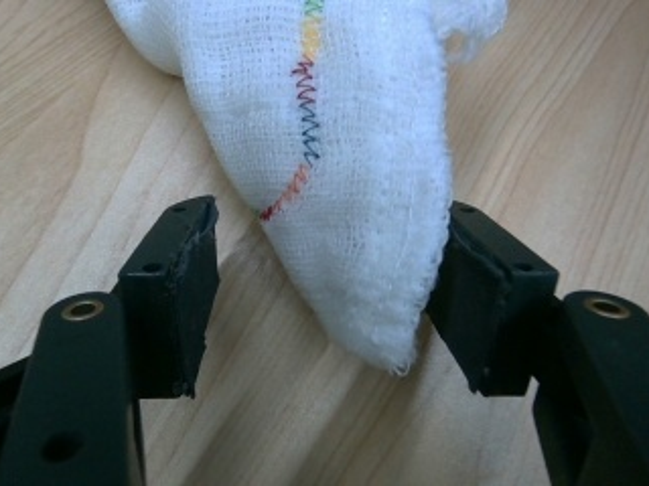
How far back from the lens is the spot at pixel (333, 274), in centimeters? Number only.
8.9
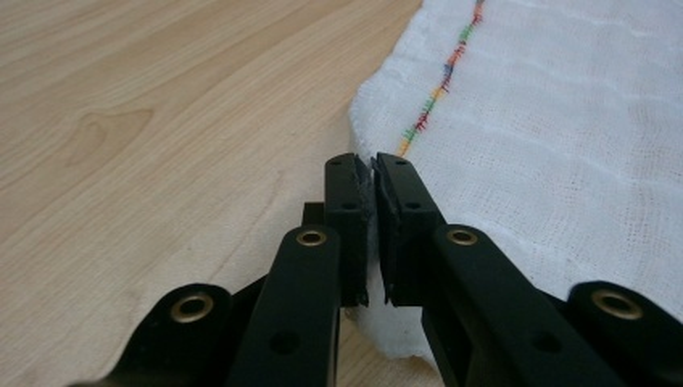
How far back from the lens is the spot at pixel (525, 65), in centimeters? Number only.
17.2
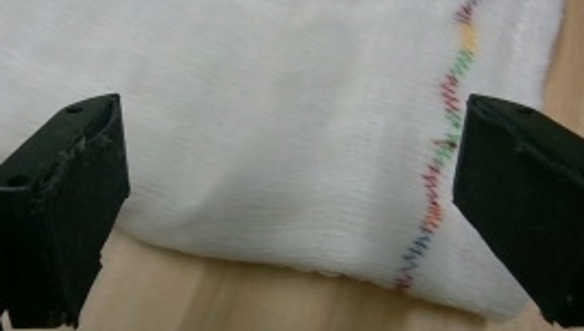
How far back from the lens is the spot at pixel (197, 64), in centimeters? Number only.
15.7
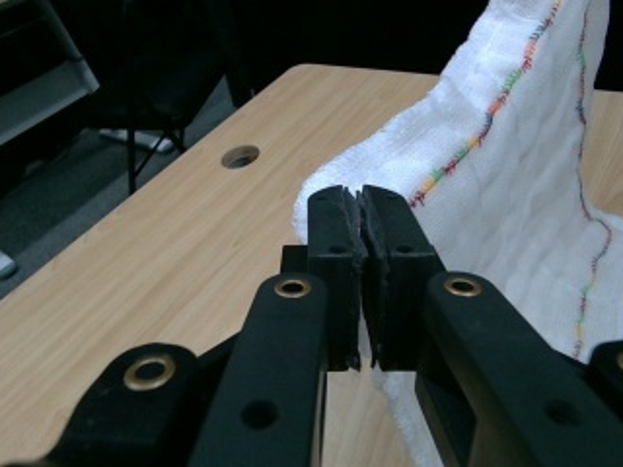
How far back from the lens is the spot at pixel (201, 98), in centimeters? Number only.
133.5
